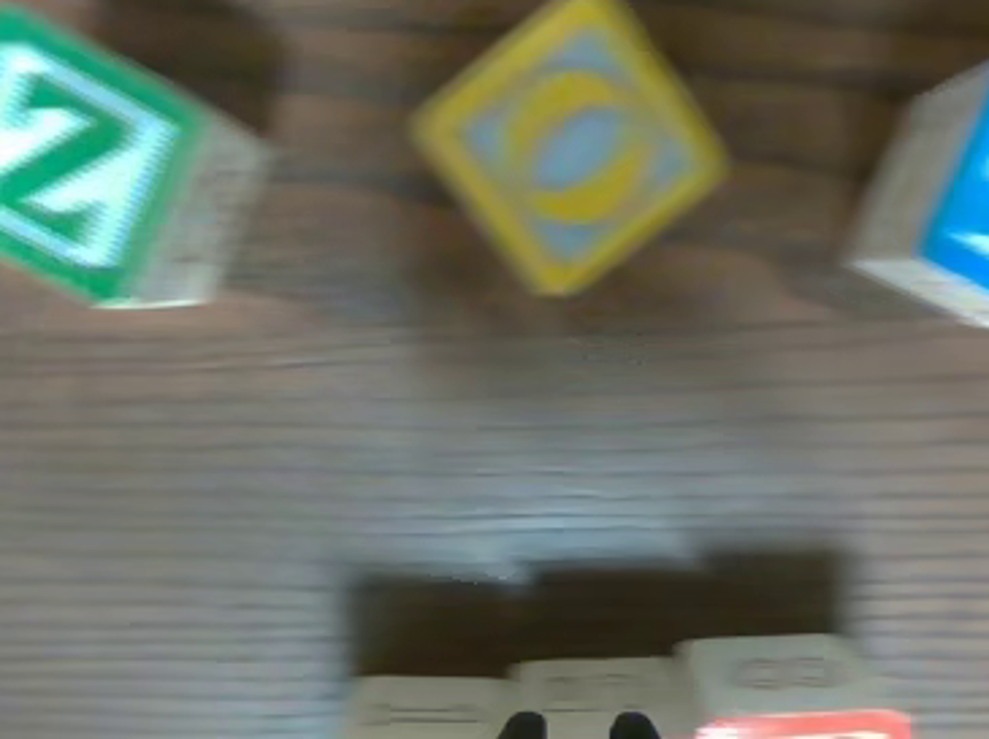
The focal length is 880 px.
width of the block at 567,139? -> Maybe 1.2 in.
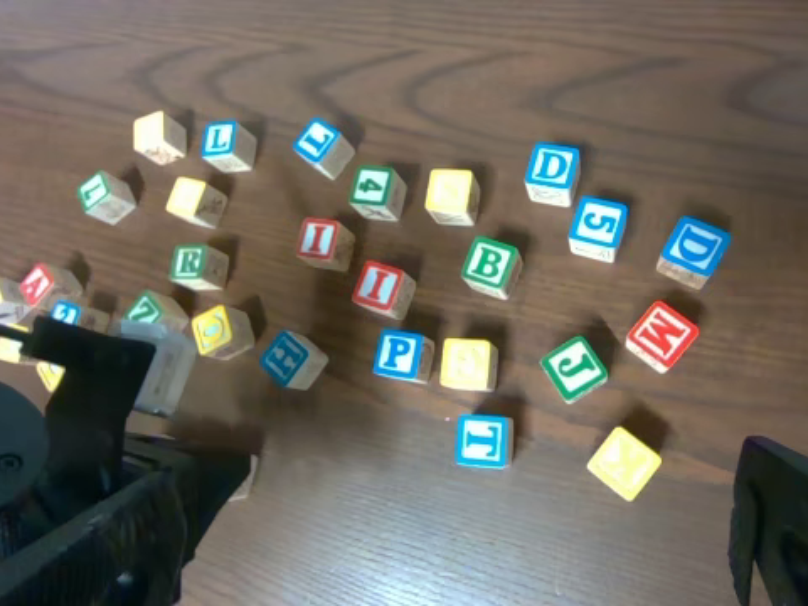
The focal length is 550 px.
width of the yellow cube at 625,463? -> Maybe 1.2 in.
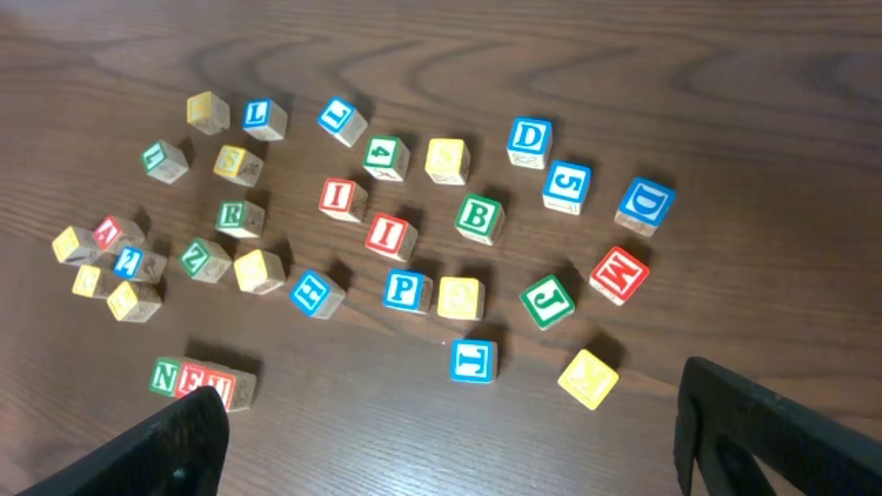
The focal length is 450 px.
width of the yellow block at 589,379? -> Maybe 1.2 in.
